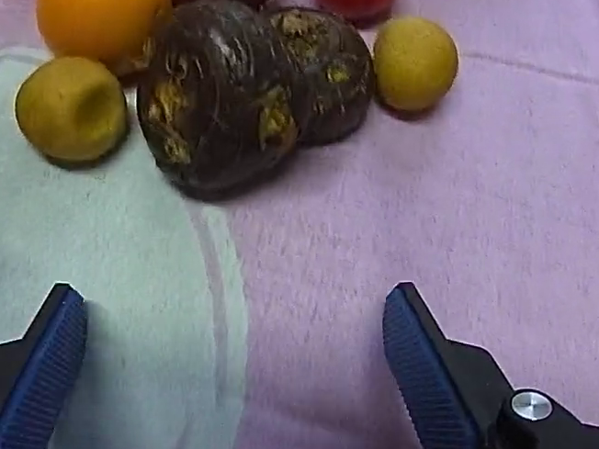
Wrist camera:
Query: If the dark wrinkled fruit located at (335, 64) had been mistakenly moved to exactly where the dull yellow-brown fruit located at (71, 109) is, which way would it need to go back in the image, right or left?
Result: right
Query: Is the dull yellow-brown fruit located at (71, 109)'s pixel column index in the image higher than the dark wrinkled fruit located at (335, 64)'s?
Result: no
